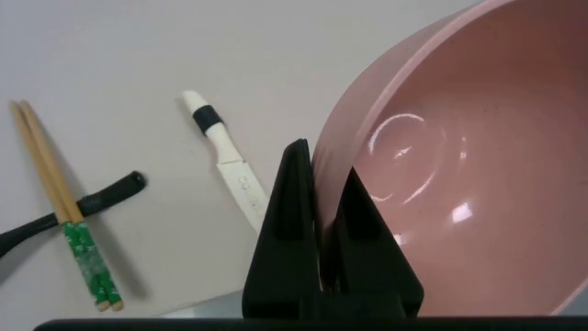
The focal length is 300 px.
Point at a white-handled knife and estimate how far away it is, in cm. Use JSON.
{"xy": [225, 161], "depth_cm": 28.7}
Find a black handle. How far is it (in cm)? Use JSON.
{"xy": [116, 191], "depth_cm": 25.9}
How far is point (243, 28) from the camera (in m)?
0.406
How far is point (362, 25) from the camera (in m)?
0.443
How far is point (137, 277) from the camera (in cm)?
23.6
